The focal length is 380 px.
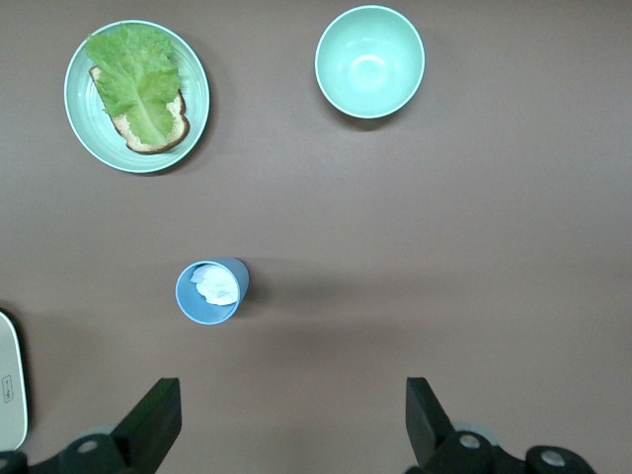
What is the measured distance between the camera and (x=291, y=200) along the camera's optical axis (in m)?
0.543

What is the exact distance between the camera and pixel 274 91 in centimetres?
52.7

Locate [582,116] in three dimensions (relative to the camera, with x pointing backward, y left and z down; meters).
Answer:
(-0.516, -0.358, -0.170)

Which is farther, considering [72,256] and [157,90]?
[72,256]

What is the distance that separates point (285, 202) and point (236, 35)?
23.8 cm

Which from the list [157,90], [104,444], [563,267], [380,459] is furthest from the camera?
[380,459]

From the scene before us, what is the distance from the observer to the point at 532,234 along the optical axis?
53.7 centimetres

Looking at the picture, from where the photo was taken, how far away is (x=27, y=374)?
589mm

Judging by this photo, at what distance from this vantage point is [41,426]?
1.962 feet

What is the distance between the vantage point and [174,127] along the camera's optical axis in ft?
1.703

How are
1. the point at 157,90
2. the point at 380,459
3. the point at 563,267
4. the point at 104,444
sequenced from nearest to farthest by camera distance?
1. the point at 104,444
2. the point at 157,90
3. the point at 563,267
4. the point at 380,459

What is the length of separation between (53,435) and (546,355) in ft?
2.516

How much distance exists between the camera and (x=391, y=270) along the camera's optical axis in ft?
1.804

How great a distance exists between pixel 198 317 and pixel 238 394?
0.561 feet

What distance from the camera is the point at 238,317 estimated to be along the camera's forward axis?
22.32 inches

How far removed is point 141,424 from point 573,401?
2.123ft

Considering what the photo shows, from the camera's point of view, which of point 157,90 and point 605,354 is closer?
point 157,90

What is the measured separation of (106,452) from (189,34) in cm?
55.6

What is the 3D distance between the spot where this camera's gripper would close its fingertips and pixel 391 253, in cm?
40.2

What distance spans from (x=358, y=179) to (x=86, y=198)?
1.299ft

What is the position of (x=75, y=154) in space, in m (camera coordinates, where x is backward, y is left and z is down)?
(-0.546, 0.351, -0.125)

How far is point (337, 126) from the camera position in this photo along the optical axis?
529 mm

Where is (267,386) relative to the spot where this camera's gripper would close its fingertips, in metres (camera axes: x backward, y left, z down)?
(-0.413, 0.068, 0.158)

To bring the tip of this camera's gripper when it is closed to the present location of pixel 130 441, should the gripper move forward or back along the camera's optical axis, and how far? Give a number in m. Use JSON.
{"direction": "back", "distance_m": 0.051}

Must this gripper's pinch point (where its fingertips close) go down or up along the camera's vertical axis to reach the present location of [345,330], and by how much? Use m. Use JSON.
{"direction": "down", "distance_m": 0.069}

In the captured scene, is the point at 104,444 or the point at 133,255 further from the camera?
the point at 133,255

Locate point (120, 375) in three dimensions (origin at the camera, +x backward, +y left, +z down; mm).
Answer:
(-584, 305, 207)
